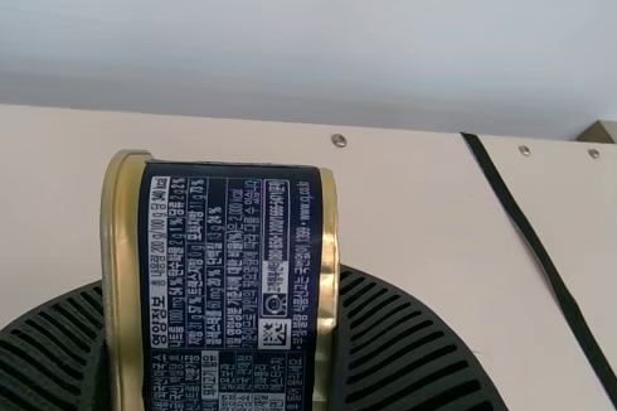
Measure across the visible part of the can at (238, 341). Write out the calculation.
Real span ≈ 4.7 cm
Edge pixels: (107, 345), (332, 339)
Span in the image = √((332 − 107)² + (345 − 339)²) = 225 px
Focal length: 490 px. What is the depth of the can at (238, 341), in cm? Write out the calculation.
Distance from the camera = focal length × real span / span in the image = 490 × 4.7 / 225 = 10.2 cm
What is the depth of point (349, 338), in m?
0.100
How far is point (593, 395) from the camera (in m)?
0.395
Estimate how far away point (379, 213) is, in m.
0.396
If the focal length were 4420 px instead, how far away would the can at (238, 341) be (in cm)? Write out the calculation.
Distance from the camera = focal length × real span / span in the image = 4420 × 4.7 / 225 = 92.3 cm
